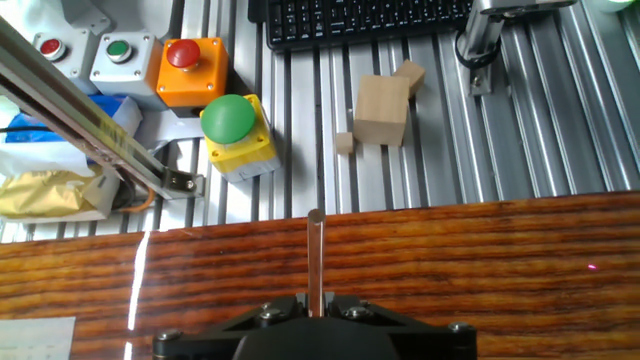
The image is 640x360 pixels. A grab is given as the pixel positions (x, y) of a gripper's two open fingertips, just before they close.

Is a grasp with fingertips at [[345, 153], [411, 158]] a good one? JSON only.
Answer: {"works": false, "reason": "misses"}

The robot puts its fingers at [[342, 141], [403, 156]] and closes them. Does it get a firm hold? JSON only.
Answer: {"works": false, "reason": "slips"}

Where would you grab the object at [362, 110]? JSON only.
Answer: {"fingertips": [[347, 117], [415, 115]]}

